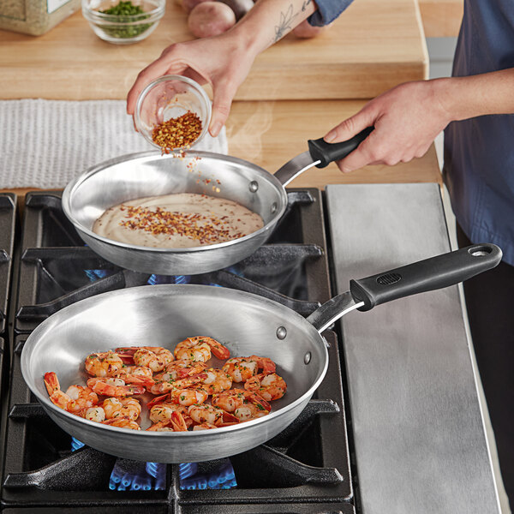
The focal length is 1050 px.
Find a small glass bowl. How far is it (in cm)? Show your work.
Location: (171, 105)
Edges: (134, 113), (209, 98)
Size in pixels = sqrt((209 - 134)^2 + (113 - 98)^2) = 76 px
Real size: about 7.5 cm
Distance from the camera = focal length * real size / size in pixels = 1050 * 7.5 / 76 = 103.6 cm
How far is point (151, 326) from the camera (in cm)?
88.0
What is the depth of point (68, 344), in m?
0.84
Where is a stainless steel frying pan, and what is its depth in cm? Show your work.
Location: (230, 330)
Edges: (32, 388), (498, 261)
Size in pixels = sqrt((498 - 32)^2 + (388 - 261)^2) = 483 px
Real size: about 38.8 cm
Distance from the camera = focal length * real size / size in pixels = 1050 * 38.8 / 483 = 84.3 cm
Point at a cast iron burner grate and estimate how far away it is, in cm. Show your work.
Location: (251, 274)
Edges: (20, 266), (323, 256)
Size in pixels = sqrt((323 - 20)^2 + (266 - 256)^2) = 303 px
Real size: about 27.5 cm
Distance from the camera = focal length * real size / size in pixels = 1050 * 27.5 / 303 = 95.3 cm
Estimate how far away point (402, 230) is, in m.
1.00
